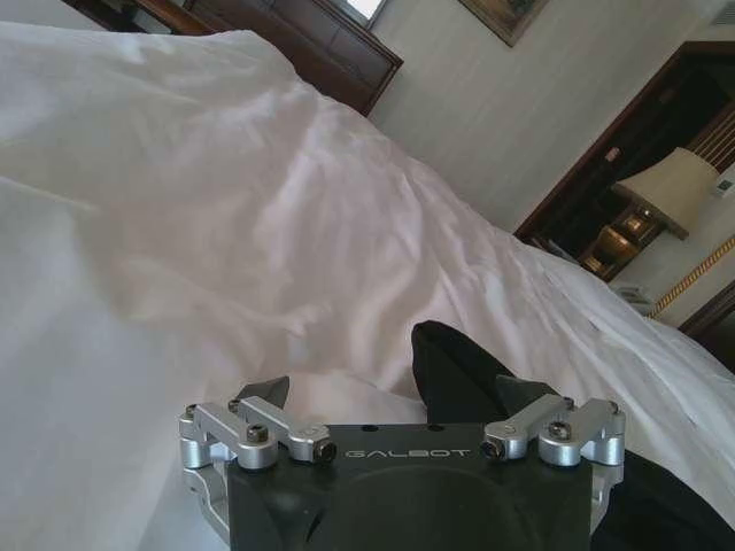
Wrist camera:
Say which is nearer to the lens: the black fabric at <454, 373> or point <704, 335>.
the black fabric at <454, 373>
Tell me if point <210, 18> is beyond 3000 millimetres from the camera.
no
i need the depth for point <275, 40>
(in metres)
2.509 metres
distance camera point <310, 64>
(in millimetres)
2574 millimetres
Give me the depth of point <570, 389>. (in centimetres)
51.3 centimetres
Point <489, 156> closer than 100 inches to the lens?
no
